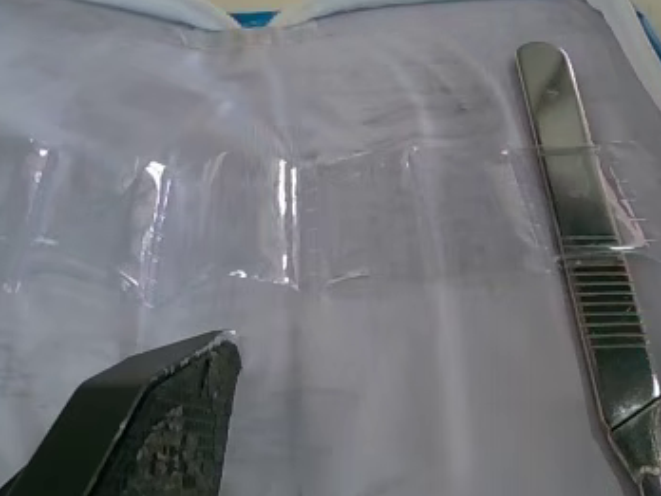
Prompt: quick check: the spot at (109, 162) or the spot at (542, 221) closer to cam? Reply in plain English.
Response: It looks like the spot at (542, 221) is nearer.

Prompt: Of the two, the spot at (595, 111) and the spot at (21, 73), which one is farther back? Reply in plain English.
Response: My answer is the spot at (21, 73).

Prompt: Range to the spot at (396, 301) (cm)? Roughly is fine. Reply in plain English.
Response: Maybe 11 cm.

